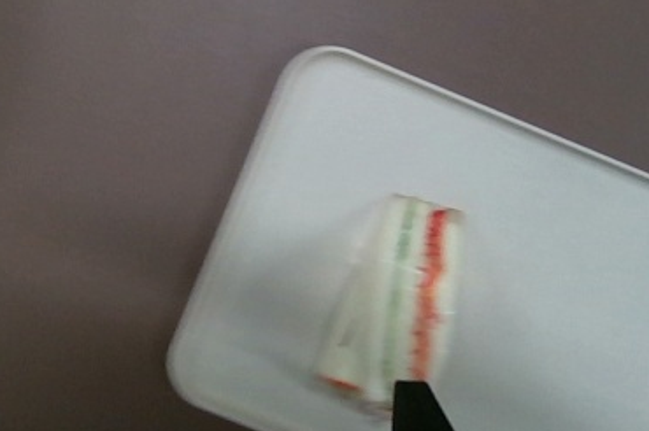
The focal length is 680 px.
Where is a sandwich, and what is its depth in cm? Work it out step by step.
Pixel: (393, 305)
Edge pixels: (366, 402), (430, 203)
Span in pixels = sqrt((430 - 366)^2 + (402 - 203)^2) = 209 px
Physical span ≈ 14.5 cm
Distance from the camera = focal length * physical span / span in pixels = 680 * 14.5 / 209 = 47.2 cm
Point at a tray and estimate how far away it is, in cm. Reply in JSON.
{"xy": [595, 267], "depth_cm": 45.4}
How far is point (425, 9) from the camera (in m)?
0.445
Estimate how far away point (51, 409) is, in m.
0.489
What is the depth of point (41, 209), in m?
0.474
